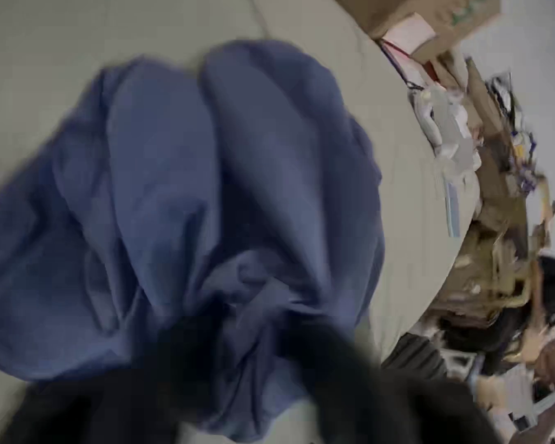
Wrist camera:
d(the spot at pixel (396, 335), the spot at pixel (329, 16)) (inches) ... 22
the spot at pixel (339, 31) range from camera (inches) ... 14
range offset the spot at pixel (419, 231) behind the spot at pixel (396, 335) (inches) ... 3
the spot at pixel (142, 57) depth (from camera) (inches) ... 6
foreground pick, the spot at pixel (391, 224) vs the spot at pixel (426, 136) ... spot at pixel (391, 224)
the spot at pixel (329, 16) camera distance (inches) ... 14
